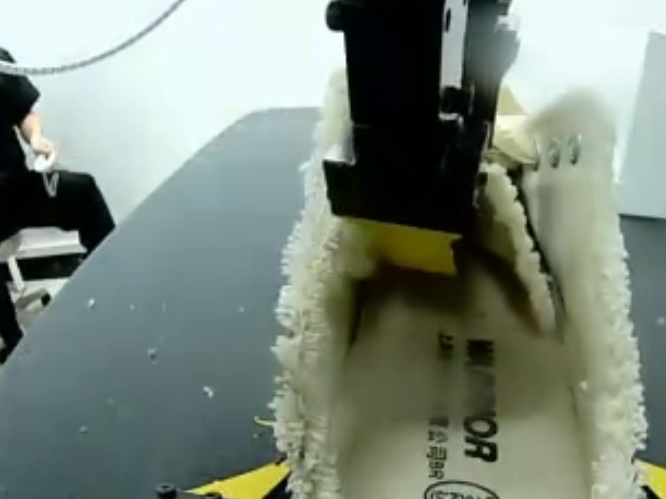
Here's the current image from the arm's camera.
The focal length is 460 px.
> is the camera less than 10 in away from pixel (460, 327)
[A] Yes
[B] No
[A]
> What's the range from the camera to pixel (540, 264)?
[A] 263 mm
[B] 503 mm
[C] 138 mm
[C]
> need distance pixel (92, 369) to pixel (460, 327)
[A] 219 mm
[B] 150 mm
[B]
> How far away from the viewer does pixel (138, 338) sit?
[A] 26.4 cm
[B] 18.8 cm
[B]
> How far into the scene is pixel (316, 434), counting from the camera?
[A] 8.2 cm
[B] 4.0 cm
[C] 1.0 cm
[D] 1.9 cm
[A]
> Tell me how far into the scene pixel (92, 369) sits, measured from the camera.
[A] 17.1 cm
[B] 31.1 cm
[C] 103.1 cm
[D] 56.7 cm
[A]
